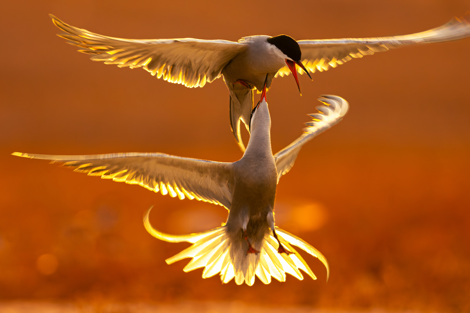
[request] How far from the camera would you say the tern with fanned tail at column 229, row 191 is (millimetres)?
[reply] ~890 mm
